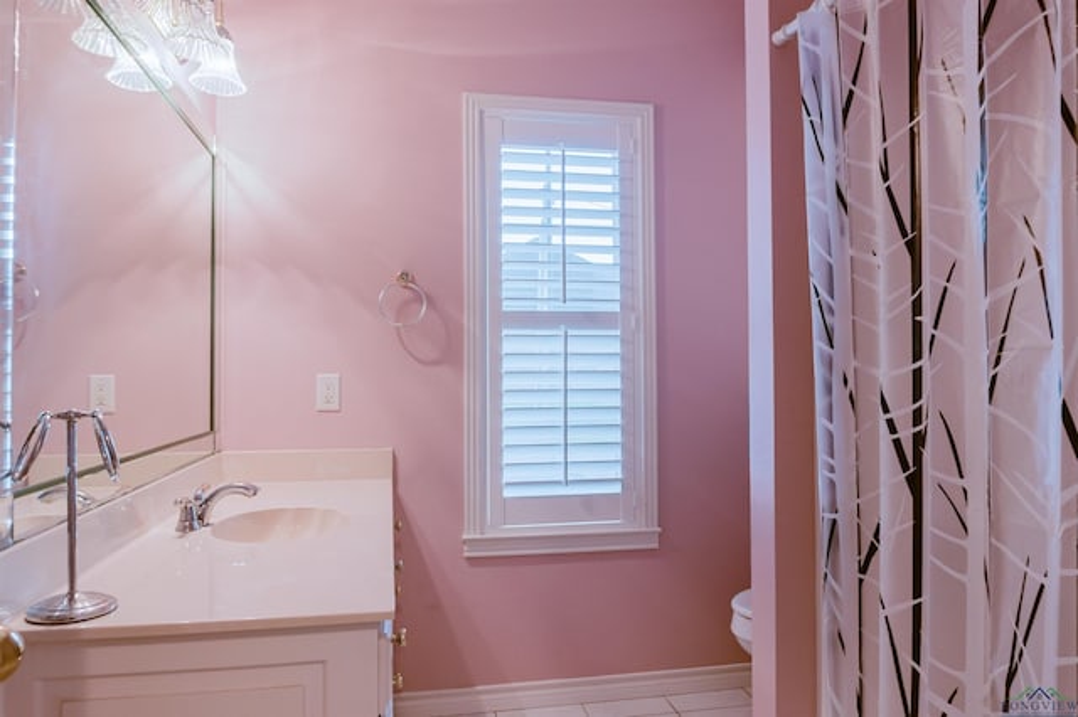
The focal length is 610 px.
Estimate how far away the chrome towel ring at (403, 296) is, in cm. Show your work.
Endpoints: (393, 277), (422, 319)
Real span ≈ 18.4 cm
Span in pixels = sqrt((422 - 393)^2 + (319 - 277)^2) = 51 px
Depth = focal length * real span / span in pixels = 610 * 18.4 / 51 = 220.1 cm
